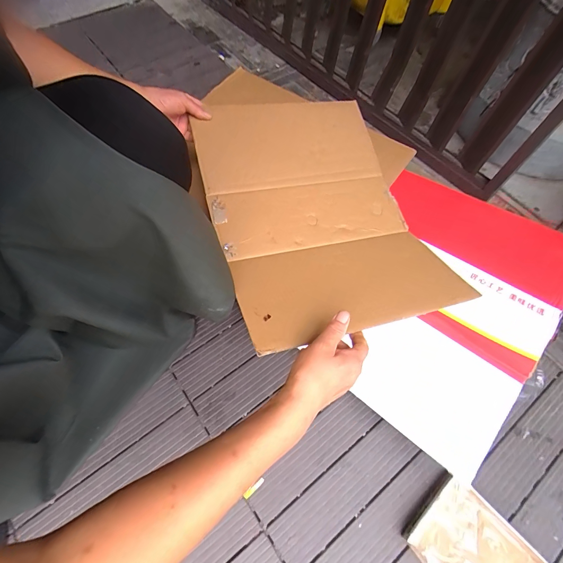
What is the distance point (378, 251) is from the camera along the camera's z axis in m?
0.55

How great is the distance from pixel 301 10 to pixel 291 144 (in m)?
0.83

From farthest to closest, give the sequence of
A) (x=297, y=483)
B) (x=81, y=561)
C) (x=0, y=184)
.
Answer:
(x=297, y=483) → (x=0, y=184) → (x=81, y=561)

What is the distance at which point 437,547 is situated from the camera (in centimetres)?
43.8

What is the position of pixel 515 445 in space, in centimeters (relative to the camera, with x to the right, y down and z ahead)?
(38.7, 27.2, 50.7)

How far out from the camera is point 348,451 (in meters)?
0.50

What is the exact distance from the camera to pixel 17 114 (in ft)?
0.70

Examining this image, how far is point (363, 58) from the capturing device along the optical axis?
0.78 metres

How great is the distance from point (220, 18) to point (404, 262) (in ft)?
3.72

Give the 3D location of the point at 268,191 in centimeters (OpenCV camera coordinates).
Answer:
(-2.4, -16.5, 56.0)

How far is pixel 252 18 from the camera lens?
39.69 inches

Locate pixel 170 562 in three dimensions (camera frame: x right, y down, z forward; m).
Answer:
(-0.080, 0.203, 0.221)

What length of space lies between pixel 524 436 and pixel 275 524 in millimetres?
433

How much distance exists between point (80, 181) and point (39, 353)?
22.9 cm

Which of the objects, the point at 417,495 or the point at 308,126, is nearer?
the point at 417,495

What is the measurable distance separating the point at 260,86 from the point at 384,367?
2.579 feet

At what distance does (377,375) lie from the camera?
1.641 feet

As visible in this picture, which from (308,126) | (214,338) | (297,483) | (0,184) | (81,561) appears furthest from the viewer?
(308,126)

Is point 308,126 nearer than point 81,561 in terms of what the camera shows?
No

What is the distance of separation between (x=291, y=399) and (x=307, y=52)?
3.400ft

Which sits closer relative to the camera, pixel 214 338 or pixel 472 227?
pixel 214 338

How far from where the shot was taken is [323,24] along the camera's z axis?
1.11 meters

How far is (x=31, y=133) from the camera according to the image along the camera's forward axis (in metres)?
0.22
